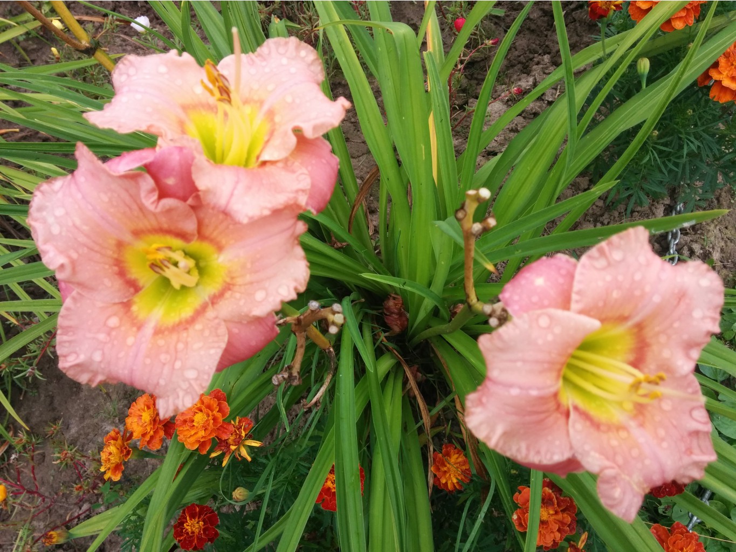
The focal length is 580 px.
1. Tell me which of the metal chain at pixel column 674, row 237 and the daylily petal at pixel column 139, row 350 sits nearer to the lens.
The daylily petal.
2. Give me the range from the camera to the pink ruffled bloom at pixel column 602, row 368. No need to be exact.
Around 26 centimeters.
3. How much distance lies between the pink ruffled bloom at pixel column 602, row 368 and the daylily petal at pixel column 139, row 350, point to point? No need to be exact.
I'd say 21 centimeters.
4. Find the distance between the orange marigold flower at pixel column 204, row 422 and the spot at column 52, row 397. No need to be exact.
Best guess: 46 centimeters.
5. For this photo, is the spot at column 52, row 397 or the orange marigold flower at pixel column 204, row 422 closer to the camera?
I'd say the orange marigold flower at pixel column 204, row 422.
